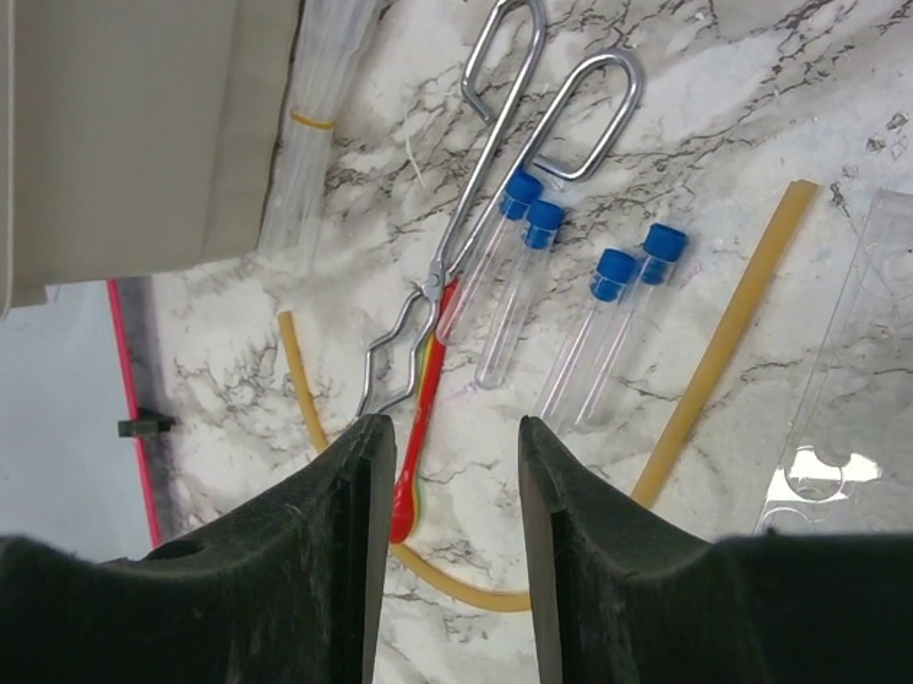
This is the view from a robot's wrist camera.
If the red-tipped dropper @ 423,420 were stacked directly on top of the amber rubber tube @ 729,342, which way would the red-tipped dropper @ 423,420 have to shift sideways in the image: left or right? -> right
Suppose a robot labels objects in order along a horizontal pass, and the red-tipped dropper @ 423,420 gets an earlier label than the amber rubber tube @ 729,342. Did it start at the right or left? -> left
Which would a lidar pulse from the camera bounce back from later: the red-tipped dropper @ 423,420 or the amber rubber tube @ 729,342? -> the red-tipped dropper
